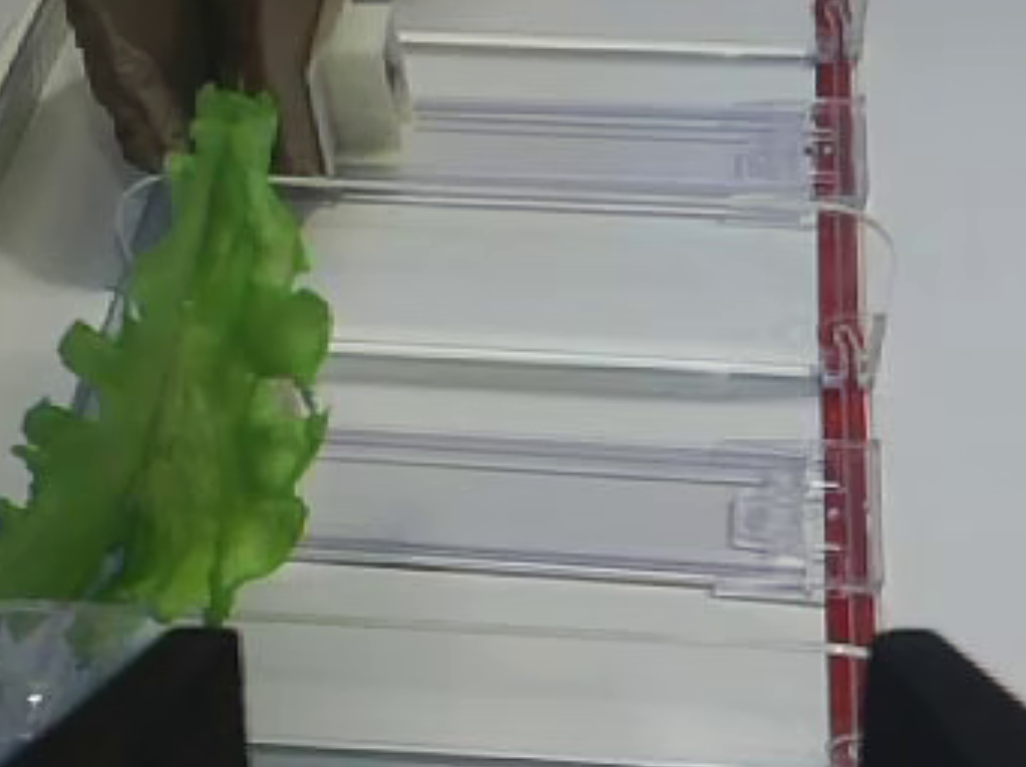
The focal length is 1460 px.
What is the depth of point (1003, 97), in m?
0.41
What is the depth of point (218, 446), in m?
0.27
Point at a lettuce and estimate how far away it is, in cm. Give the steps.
Location: (166, 431)
Opposite edges: (65, 334), (311, 467)
Size in the image = √((311 - 65)² + (467 - 334)²) = 280 px
Physical size ≈ 5.0 cm
Distance from the camera = focal length · physical size / size in the image = 1460 · 5.0 / 280 = 26.1 cm
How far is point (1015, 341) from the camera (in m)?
0.36
